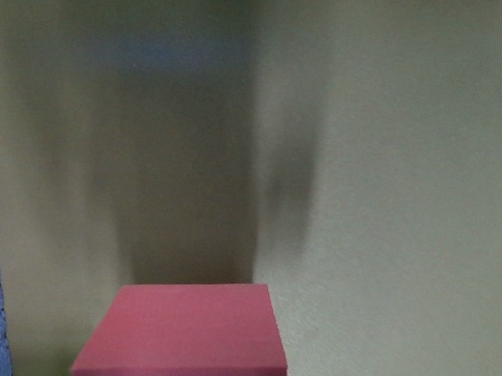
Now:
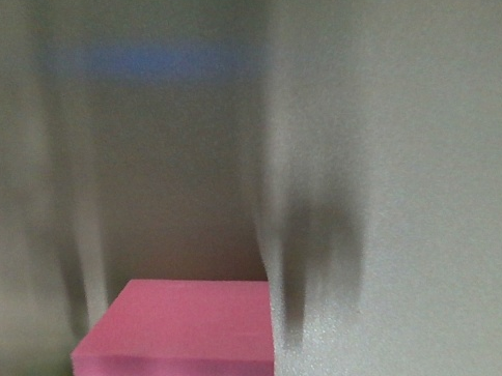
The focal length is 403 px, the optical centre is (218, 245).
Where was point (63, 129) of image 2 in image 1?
[91, 169]
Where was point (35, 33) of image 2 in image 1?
[75, 94]
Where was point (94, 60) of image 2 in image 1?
[120, 119]
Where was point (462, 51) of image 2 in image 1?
[400, 135]
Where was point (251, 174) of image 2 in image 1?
[237, 215]
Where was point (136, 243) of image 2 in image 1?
[141, 263]
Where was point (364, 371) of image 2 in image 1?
out of view
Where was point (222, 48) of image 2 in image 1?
[221, 118]
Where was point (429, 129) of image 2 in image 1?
[376, 191]
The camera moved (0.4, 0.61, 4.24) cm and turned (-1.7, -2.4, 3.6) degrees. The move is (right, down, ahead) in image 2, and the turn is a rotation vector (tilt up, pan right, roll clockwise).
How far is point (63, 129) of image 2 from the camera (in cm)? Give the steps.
In image 1: (91, 169)
Lens distortion: small
Corrected for the turn = (91, 169) rotated by (1.7, 2.4, -3.6) degrees = (104, 165)
Shift in x = 104 - 63 = 41 px
Pixels from centre = 104 - 218 = -114 px
Depth = (focal length · move right - pixels from centre · move ahead) / shift = (403 · 0.4 - (-114) · 4.24) / 41 = (161.2 - (-483.36)) / 41 = 644.56 / 41 = 15.7 cm
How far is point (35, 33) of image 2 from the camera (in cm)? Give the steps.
In image 1: (75, 94)
Lens distortion: small
Corrected for the turn = (75, 94) rotated by (1.7, 2.4, -3.6) degrees = (83, 91)
Shift in y = 91 - 33 = 58 px
Pixels from centre = 91 - 245 = -154 px
Depth = (focal length · move down - pixels from centre · move ahead) / shift = (403 · 0.61 - (-154) · 4.24) / 58 = (245.83 - (-652.96)) / 58 = 898.79 / 58 = 15.5 cm
